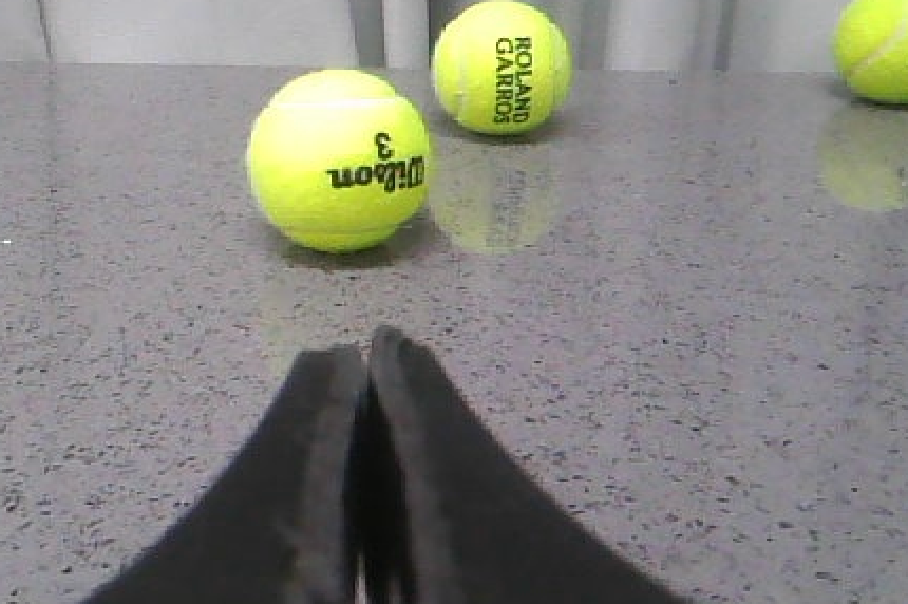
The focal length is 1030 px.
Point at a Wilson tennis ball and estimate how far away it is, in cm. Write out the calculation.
Location: (341, 146)
Edge pixels: (246, 161), (429, 161)
Size in the image = 429 − 246 = 183 px
Actual size ≈ 6.6 cm
Depth = focal length × actual size / size in the image = 1030 × 6.6 / 183 = 37.1 cm
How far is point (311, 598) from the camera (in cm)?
6.9
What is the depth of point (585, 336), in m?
0.331
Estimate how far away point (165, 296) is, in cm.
35.9
